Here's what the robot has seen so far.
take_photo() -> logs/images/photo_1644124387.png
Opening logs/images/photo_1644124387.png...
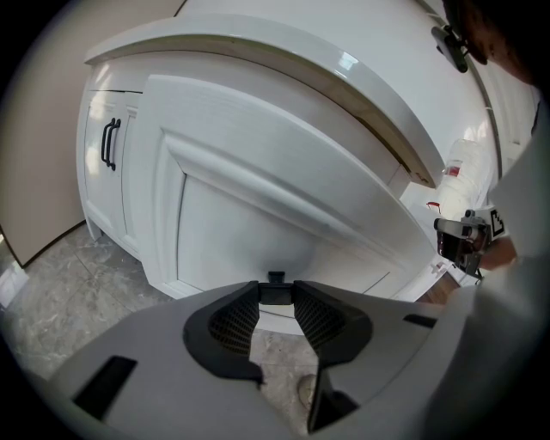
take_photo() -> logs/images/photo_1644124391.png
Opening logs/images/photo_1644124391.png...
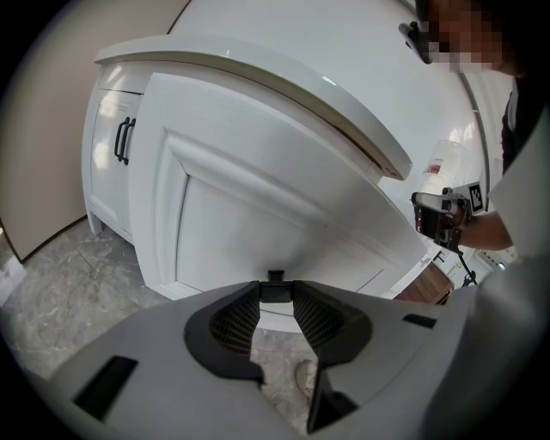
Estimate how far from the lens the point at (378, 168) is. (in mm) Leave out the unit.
226

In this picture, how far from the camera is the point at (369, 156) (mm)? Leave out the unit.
214

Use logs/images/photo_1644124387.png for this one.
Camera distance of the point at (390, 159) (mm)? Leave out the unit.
159

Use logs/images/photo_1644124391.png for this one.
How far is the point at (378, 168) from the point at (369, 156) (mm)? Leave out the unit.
38

